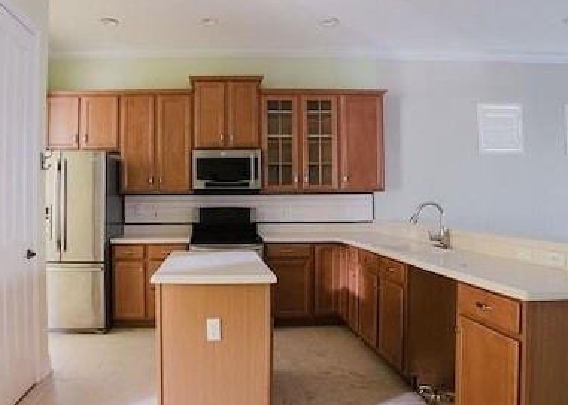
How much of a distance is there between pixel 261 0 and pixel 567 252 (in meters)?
2.72

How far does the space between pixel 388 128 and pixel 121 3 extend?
118 inches

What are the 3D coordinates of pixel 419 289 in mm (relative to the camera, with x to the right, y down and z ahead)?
(866, 555, 3051)

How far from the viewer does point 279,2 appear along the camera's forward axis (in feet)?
11.9

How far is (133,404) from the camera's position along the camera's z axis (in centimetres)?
277

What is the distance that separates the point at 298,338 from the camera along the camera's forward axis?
4.14 m

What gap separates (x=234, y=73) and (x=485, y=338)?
11.9 feet

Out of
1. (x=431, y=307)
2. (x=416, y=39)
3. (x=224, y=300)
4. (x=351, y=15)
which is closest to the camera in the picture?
(x=224, y=300)

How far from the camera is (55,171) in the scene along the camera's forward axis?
4018mm

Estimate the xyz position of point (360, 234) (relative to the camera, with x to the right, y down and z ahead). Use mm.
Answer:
(760, 315, 4732)

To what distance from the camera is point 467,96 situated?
5.20 meters

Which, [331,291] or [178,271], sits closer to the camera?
[178,271]

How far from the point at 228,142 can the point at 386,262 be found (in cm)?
203

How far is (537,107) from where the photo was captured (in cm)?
529

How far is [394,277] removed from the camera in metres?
3.27

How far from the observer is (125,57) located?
4.77m

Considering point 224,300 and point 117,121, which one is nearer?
point 224,300

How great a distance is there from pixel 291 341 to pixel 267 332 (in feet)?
6.00

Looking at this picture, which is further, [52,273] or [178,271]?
[52,273]

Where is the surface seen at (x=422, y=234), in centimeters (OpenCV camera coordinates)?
(114, 26, 389)

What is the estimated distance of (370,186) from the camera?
4773 millimetres

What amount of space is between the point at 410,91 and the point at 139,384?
3979 millimetres

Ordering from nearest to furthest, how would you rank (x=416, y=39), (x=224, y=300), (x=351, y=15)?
1. (x=224, y=300)
2. (x=351, y=15)
3. (x=416, y=39)
